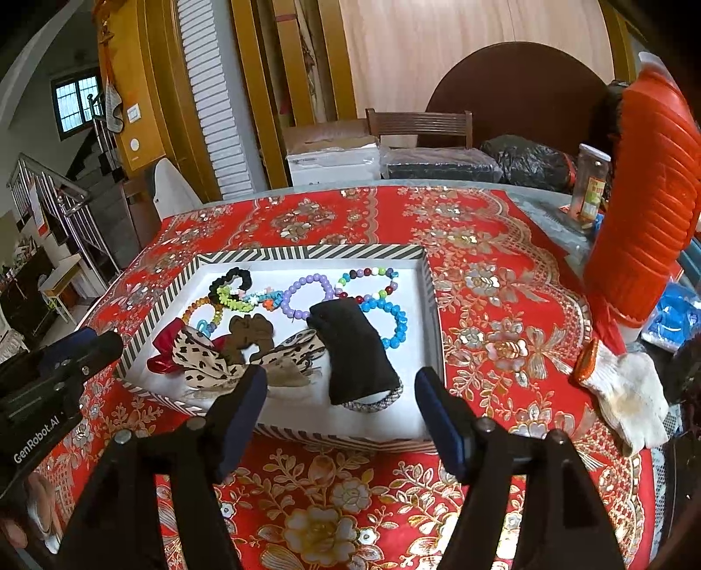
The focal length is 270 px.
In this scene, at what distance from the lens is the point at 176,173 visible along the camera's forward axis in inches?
37.37

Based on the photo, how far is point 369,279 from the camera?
12.76 inches

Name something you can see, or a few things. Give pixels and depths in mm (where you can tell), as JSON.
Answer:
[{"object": "tall orange bottle", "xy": [639, 197]}, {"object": "white glove", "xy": [622, 390]}, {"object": "leopard bow", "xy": [206, 357], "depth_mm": 206}, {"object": "black pouch", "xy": [352, 350], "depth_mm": 200}, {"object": "jar", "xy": [589, 182]}, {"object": "brown bow", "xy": [250, 331], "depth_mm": 257}]

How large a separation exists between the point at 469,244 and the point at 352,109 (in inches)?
32.56

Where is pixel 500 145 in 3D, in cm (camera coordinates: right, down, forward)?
(49.7, -47.2, 61.1)

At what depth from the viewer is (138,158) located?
921 millimetres

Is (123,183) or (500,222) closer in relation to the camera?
(500,222)

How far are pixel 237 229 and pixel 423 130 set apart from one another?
28.91 inches

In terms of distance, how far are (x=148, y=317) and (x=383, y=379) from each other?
288 millimetres

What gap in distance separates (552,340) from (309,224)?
41.1cm

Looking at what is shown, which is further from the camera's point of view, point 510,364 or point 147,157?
point 147,157

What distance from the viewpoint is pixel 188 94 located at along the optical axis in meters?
0.79

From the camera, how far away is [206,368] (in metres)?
0.20

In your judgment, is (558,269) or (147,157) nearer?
(558,269)

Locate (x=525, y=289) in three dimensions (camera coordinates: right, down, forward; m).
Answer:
(0.232, -0.014, 0.276)

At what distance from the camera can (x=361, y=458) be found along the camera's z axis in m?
0.18

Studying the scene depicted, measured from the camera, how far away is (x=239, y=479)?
0.17 metres

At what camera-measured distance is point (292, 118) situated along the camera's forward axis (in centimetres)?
96.9
